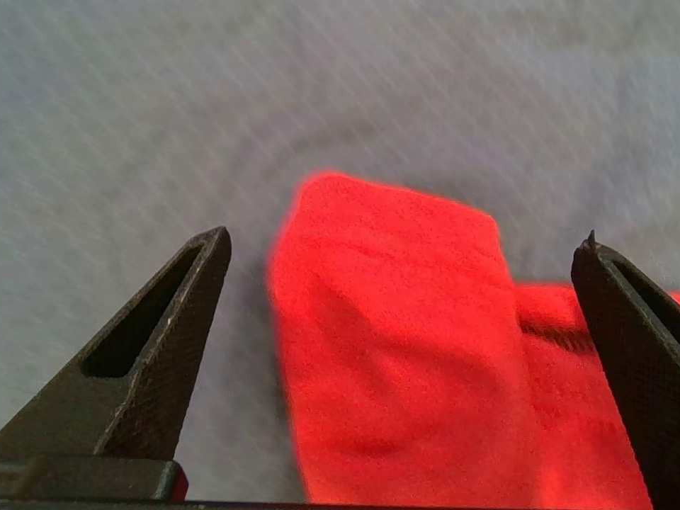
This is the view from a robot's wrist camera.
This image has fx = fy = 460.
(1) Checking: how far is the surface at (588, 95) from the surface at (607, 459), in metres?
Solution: ~0.127 metres.
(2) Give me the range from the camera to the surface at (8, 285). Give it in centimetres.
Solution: ~13.9 centimetres.
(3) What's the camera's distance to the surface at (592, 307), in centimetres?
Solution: ~10.5 centimetres.
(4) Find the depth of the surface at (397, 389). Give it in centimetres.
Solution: ~11.9 centimetres.
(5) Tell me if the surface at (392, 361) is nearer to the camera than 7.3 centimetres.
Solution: No.
